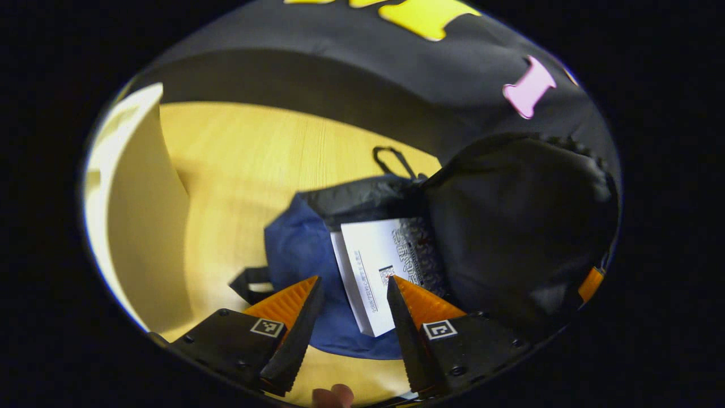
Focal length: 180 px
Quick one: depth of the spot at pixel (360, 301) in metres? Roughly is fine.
0.19
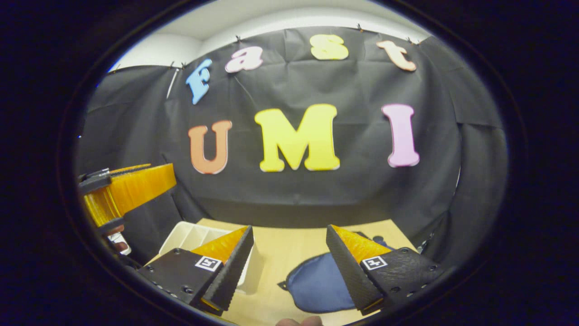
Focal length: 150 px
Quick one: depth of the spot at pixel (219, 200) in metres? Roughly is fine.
0.79
